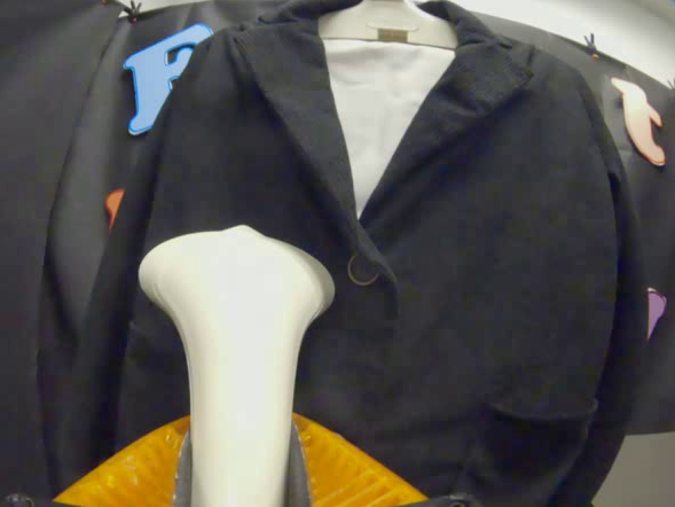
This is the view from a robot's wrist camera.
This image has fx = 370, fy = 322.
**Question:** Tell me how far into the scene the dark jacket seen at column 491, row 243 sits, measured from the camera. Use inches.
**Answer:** 8.1

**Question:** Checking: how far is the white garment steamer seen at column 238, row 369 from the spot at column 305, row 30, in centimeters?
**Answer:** 31.0

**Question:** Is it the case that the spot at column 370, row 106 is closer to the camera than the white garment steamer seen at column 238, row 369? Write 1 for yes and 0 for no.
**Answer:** 0

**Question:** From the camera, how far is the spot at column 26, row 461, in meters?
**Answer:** 0.533

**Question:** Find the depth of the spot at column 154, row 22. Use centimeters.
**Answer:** 81.5

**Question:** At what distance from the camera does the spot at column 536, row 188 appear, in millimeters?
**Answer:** 213

